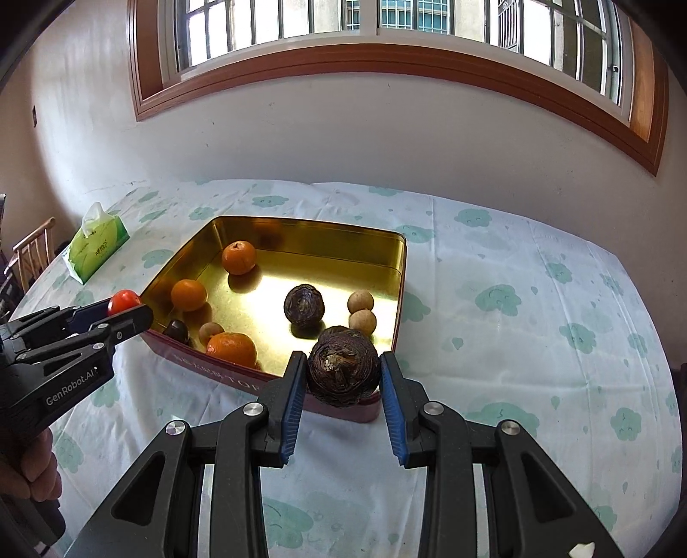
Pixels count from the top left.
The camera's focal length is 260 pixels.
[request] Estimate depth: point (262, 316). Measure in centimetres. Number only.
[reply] 25.1
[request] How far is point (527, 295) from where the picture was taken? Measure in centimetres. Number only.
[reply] 26.2
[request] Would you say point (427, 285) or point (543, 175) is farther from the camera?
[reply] point (543, 175)
